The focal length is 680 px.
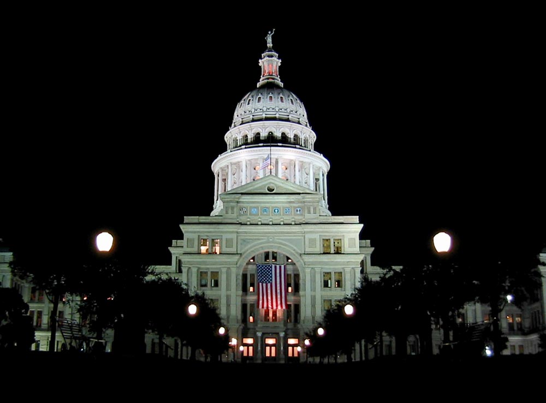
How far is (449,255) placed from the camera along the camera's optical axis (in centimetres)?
2425

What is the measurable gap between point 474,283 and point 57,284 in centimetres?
2376

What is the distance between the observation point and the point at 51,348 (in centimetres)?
2947

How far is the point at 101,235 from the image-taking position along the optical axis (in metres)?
21.7

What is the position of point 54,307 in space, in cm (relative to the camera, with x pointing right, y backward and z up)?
(-1080, -3344, -525)

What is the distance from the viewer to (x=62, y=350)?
28.7 meters

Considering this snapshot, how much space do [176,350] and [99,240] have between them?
38.8 meters

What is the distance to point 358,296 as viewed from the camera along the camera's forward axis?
6275 cm

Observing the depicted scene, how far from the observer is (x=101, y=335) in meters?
37.2

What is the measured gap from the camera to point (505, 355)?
20266mm

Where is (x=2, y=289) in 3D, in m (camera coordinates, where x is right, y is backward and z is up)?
(-15.76, -39.44, -5.10)

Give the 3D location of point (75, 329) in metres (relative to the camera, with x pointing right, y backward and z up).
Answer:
(-12.09, -41.47, -7.84)

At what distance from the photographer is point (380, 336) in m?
51.4

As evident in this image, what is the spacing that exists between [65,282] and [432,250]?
23304 millimetres

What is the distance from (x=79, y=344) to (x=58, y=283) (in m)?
4.25

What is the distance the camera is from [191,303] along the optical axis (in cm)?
5675
